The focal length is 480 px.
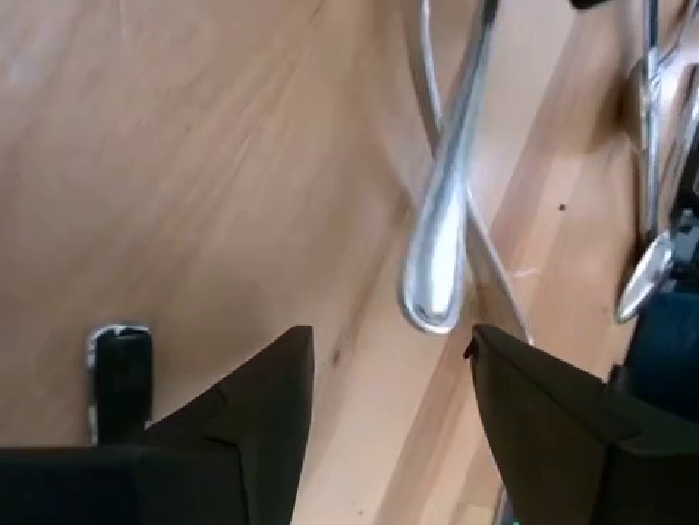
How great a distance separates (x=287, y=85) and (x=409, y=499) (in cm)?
13.6

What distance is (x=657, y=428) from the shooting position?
6.0cm

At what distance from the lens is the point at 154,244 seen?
0.09 m

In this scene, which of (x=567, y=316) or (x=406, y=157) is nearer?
(x=406, y=157)

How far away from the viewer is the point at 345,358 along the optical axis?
0.13m

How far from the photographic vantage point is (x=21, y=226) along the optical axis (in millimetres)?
75

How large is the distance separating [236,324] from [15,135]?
5.3 centimetres

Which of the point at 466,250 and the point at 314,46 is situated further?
the point at 466,250

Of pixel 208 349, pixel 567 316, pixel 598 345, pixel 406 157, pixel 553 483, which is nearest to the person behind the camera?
pixel 553 483

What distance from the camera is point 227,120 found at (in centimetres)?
9.6

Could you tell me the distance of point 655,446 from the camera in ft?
0.18

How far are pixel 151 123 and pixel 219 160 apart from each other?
0.57 inches

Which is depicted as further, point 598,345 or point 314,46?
point 598,345

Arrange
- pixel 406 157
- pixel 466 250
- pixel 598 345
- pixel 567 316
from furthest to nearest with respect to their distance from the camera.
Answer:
pixel 598 345
pixel 567 316
pixel 466 250
pixel 406 157

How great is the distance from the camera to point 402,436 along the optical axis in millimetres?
151

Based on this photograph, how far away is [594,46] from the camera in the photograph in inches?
7.72

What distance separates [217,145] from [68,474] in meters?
0.07

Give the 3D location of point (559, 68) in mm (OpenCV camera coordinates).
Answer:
(80, -74, 179)

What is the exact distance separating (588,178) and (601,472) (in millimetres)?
180

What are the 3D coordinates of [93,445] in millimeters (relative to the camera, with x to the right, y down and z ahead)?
(-47, 34, 87)

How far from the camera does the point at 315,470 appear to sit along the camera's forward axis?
12.8 cm

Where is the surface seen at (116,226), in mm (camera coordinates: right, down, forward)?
(-42, -6, 85)
